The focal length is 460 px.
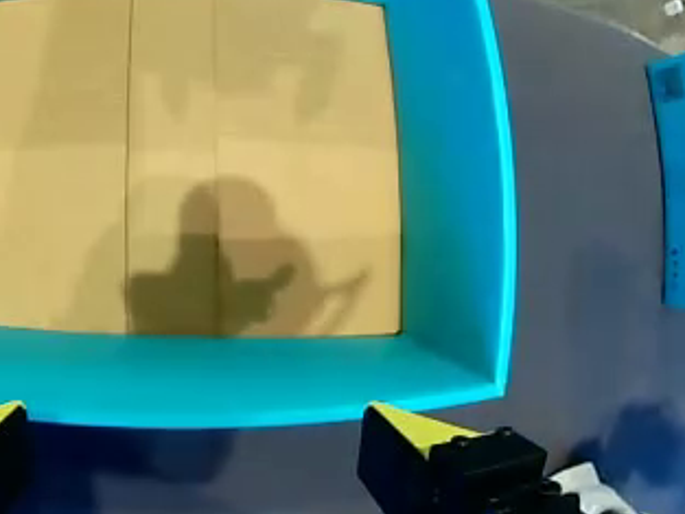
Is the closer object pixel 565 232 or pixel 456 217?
pixel 456 217

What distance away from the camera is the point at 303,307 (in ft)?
1.14

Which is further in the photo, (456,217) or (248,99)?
(248,99)

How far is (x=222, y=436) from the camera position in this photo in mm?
339

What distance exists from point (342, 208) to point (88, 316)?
0.21 m

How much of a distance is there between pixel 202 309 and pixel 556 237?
0.34 metres

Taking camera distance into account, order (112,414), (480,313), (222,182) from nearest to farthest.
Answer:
(112,414), (480,313), (222,182)

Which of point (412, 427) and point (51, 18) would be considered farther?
point (51, 18)

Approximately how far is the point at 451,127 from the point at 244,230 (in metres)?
0.16

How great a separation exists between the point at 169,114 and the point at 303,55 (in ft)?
0.38

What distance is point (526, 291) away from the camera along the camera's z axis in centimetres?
42.4

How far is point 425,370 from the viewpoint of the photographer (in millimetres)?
276

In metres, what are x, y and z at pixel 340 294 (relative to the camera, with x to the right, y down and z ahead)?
(-0.001, 0.028, 0.357)

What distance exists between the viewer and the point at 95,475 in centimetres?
30.8

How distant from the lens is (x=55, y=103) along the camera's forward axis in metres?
0.28

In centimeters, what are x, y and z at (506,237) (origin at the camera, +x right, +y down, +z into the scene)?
(9.2, -1.0, 24.4)

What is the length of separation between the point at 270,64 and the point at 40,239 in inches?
8.71

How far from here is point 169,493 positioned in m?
0.33

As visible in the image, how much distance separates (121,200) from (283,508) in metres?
0.29

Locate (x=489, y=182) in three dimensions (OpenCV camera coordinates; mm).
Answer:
(86, -40, 254)

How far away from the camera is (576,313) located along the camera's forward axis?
0.45 m

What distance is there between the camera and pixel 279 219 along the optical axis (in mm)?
339

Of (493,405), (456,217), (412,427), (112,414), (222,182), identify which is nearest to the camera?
(412,427)
